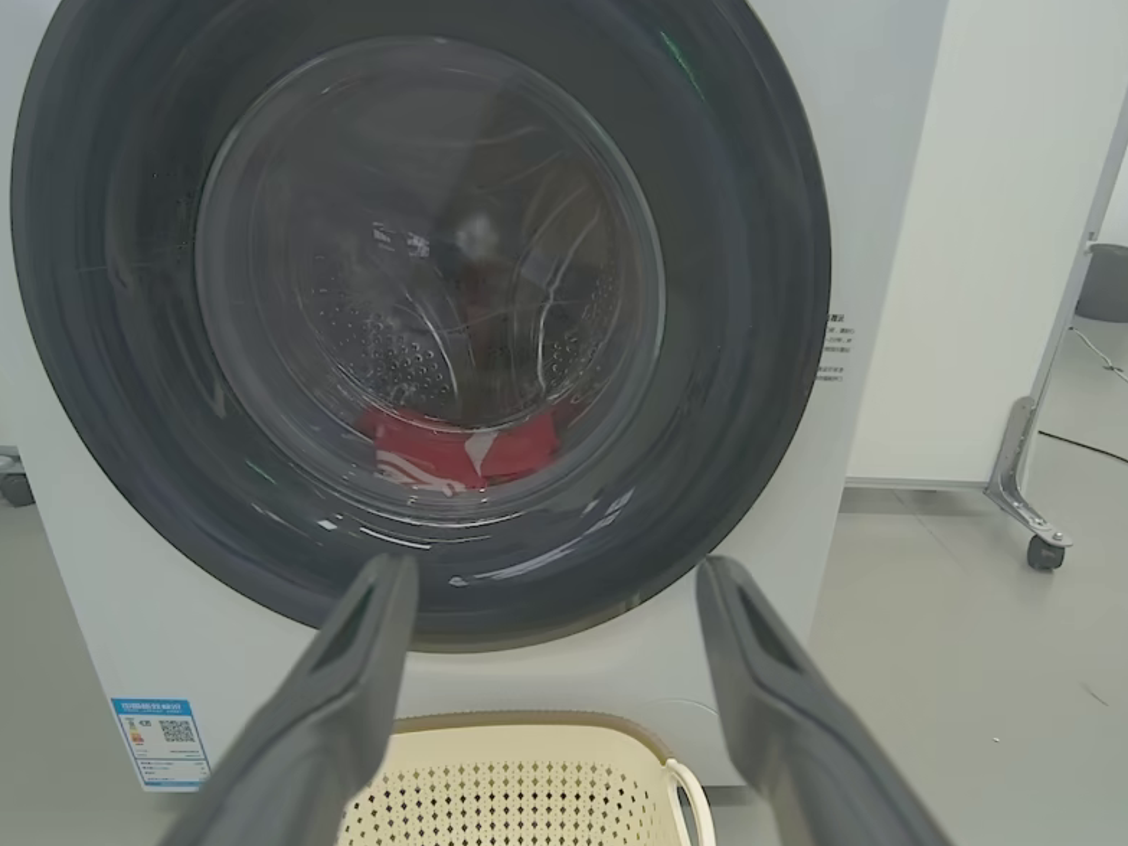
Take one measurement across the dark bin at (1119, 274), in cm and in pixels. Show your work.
Physical size ~ 26.8 cm
Edges: (1109, 320), (1126, 247)
Size in pixels = sqrt((1126 - 1109)**2 + (320 - 247)**2) = 75 px
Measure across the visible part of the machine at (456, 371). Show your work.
Physical size ~ 55.5 cm
Edges: (5, 371), (863, 371)
Size in pixels = 863 - 5 = 858 px
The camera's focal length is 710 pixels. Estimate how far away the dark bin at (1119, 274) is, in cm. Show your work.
Depth = focal length * physical size / size in pixels = 710 * 26.8 / 75 = 253.7 cm
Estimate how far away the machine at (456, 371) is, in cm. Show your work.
Depth = focal length * physical size / size in pixels = 710 * 55.5 / 858 = 45.9 cm
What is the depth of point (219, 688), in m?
0.560
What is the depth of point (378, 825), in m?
0.572
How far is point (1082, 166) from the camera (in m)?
0.936
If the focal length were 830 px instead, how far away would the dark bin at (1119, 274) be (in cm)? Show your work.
Depth = focal length * physical size / size in pixels = 830 * 26.8 / 75 = 296.6 cm
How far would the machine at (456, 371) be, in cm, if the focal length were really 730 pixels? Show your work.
Depth = focal length * physical size / size in pixels = 730 * 55.5 / 858 = 47.2 cm
